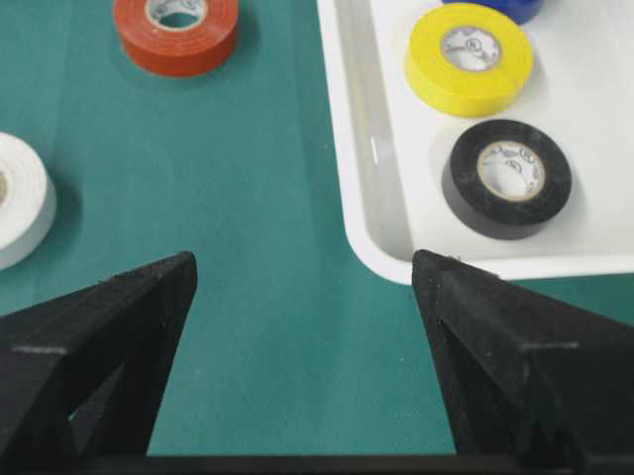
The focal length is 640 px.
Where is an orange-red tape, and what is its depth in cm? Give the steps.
Pixel: (176, 34)
Edges: (121, 38), (237, 38)
Apparent span = 237 − 121 = 116 px
Physical span ≈ 6.7 cm
Distance from the camera = focal length × physical span ÷ apparent span = 640 × 6.7 ÷ 116 = 37.0 cm
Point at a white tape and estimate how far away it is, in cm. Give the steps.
Pixel: (20, 212)
Edges: (28, 144), (28, 255)
Apparent span = 255 − 144 = 111 px
Physical span ≈ 5.9 cm
Distance from the camera = focal length × physical span ÷ apparent span = 640 × 5.9 ÷ 111 = 34.0 cm
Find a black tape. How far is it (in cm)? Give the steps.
Pixel: (507, 178)
Edges: (462, 135), (547, 221)
Apparent span = √((547 − 462)² + (221 − 135)²) = 121 px
Physical span ≈ 6.5 cm
Distance from the camera = focal length × physical span ÷ apparent span = 640 × 6.5 ÷ 121 = 34.4 cm
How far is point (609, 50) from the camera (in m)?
0.413
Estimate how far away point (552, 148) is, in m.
0.351
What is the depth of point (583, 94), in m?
0.396
